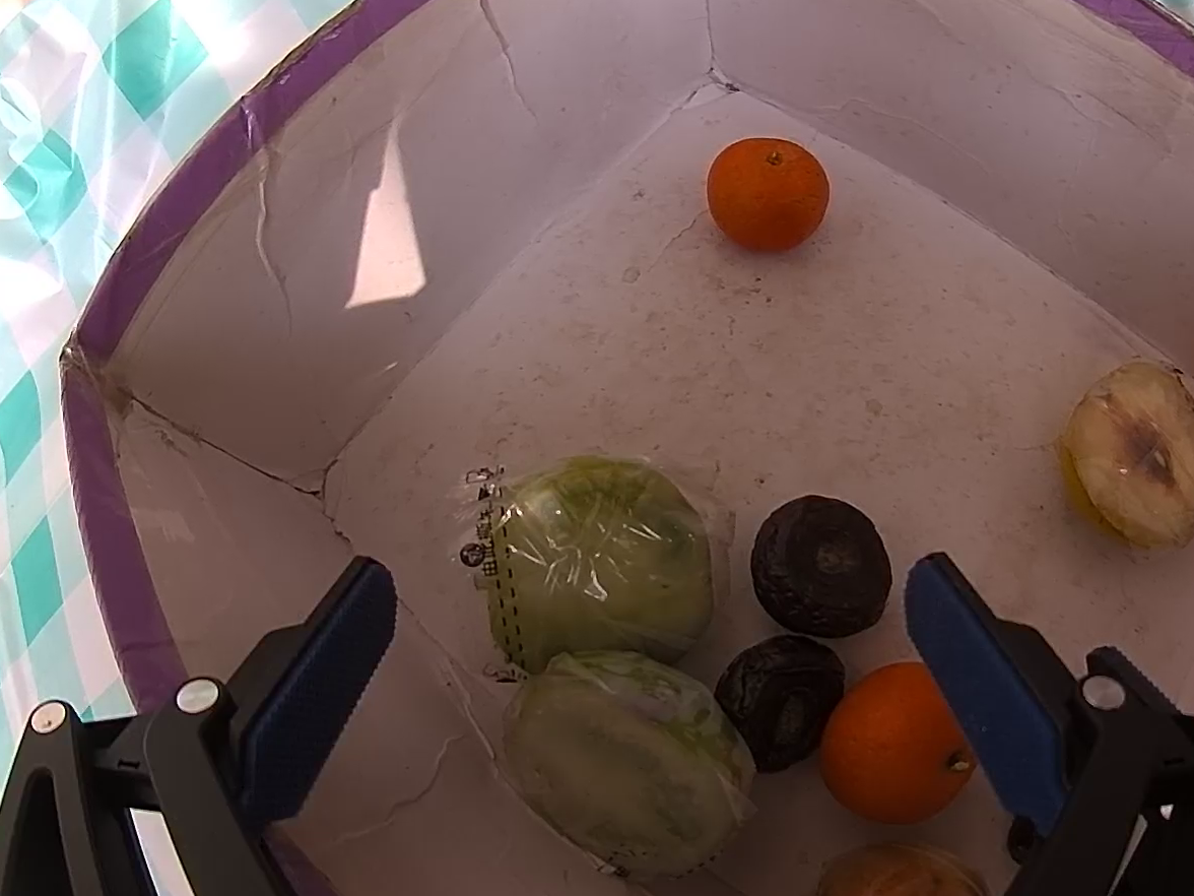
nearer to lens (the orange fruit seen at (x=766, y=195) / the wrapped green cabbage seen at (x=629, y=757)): wrapped green cabbage
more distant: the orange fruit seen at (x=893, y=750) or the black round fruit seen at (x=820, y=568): black round fruit
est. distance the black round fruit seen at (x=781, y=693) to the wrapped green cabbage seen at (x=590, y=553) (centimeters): 5.9
